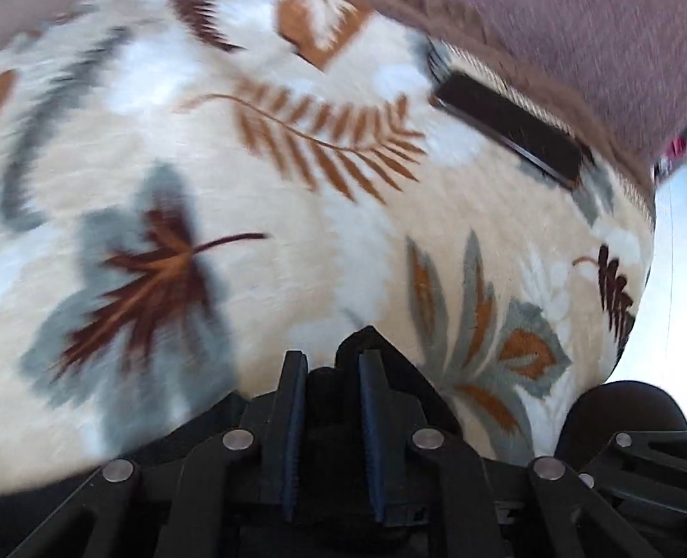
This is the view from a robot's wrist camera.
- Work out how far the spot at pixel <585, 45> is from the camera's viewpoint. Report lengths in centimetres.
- 33.1 centimetres
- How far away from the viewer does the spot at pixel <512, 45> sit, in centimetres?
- 38.4 centimetres
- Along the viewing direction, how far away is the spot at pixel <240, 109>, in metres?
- 0.244 metres
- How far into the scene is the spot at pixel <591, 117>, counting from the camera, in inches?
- 14.2 inches
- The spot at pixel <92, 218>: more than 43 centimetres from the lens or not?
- nope
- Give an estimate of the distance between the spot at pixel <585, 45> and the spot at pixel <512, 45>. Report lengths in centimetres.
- 9.2 centimetres
